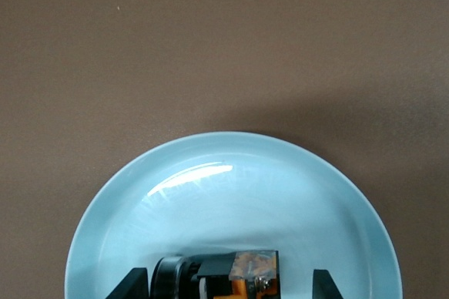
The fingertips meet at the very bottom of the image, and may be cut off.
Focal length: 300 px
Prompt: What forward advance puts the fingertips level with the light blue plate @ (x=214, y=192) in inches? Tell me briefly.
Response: The light blue plate @ (x=214, y=192) is 0.3 inches ahead.

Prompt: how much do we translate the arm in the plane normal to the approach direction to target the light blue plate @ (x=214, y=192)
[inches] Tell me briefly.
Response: Roughly 0.3 inches left and 2.0 inches up.

